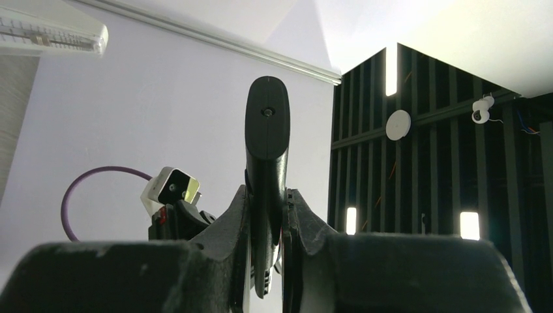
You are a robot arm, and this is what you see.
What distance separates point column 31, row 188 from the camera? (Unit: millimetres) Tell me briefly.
Point column 31, row 188 sits 681 millimetres from the camera.

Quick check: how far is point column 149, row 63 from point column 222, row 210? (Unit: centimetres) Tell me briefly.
The distance of point column 149, row 63 from point column 222, row 210 is about 50.0 centimetres.

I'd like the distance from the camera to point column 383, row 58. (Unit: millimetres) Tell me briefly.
The depth of point column 383, row 58 is 2474 millimetres.

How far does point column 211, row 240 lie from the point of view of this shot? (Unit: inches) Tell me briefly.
The camera sees point column 211, row 240 at a depth of 3.0 inches.

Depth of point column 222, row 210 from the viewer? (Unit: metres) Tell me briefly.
The distance from the camera to point column 222, row 210 is 0.879 metres.

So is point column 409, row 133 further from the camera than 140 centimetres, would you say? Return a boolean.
True

